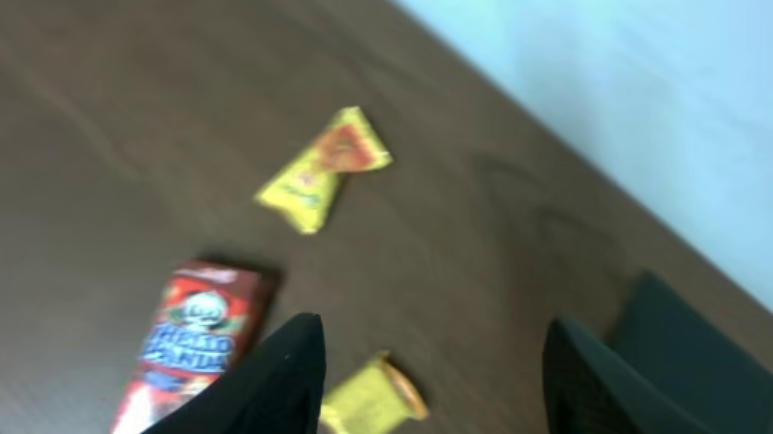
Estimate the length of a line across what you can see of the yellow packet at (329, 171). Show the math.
Actual size ≈ 11.6 cm
Opposite edges: (285, 215), (372, 130)
Apparent size = √((372 − 285)² + (215 − 130)²) = 122 px
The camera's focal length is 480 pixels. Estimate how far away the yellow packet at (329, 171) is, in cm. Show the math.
Distance from the camera = focal length × actual size / apparent size = 480 × 11.6 / 122 = 45.6 cm
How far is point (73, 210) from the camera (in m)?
0.413
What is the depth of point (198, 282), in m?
0.374
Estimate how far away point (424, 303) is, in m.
0.460
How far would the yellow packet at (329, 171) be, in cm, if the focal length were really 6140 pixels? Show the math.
Distance from the camera = focal length × actual size / apparent size = 6140 × 11.6 / 122 = 583.8 cm
